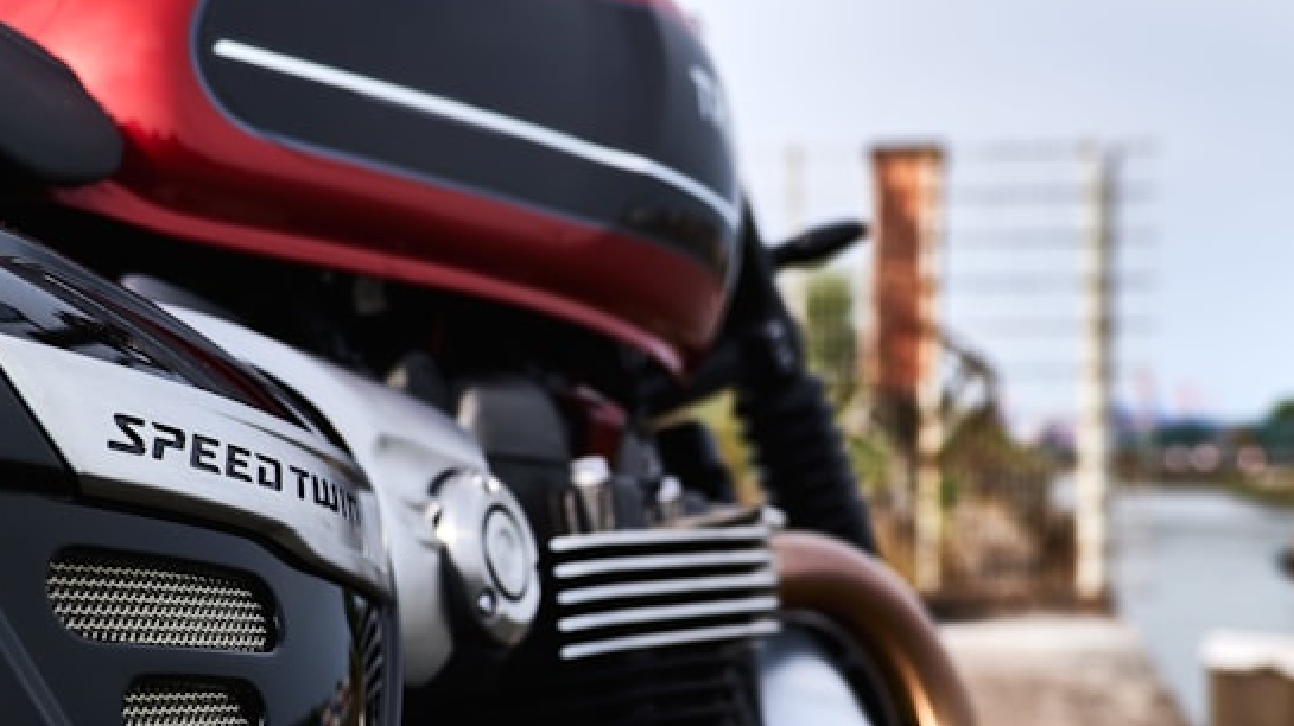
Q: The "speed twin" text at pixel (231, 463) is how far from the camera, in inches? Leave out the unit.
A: 35.8
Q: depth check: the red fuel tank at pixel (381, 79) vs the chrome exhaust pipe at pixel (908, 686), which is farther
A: chrome exhaust pipe
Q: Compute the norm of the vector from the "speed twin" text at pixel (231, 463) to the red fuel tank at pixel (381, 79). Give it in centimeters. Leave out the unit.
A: 32.0
